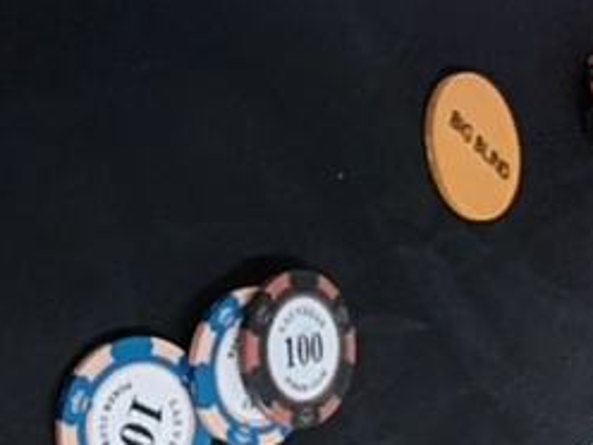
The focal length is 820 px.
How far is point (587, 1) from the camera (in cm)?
33.5
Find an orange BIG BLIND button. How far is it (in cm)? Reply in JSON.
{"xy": [472, 125], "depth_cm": 26.3}
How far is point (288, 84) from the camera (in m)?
0.21
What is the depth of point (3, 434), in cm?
15.2
